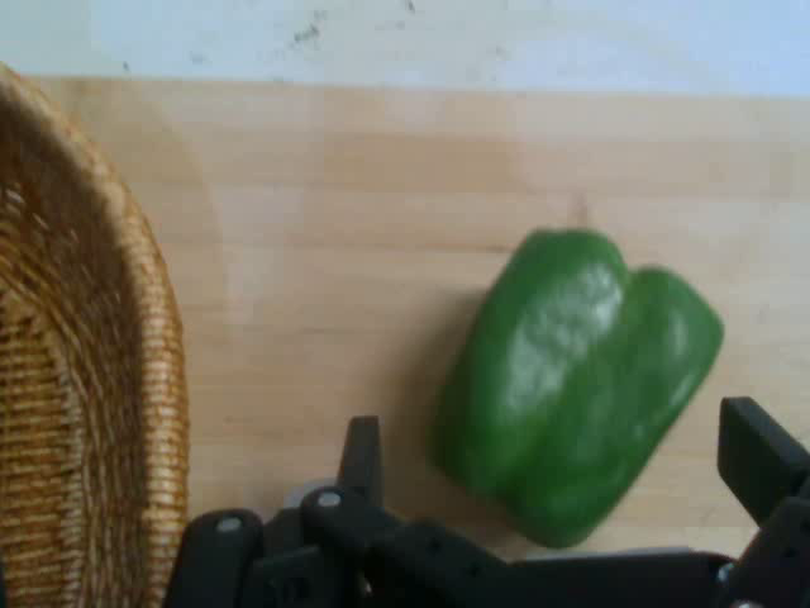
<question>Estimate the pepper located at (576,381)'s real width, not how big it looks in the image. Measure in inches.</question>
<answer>2.4</answer>
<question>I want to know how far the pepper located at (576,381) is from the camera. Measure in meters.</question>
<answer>0.210</answer>
